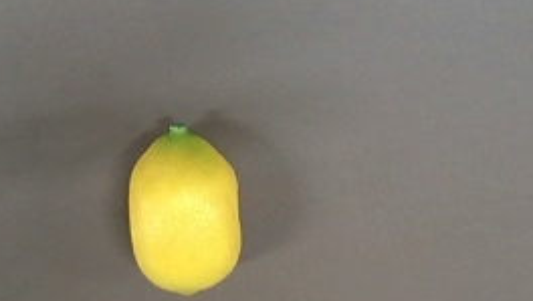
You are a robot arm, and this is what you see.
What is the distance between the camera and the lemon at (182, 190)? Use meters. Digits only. 0.396
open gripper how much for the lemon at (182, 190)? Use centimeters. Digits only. 5.6
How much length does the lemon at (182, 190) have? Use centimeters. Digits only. 8.9
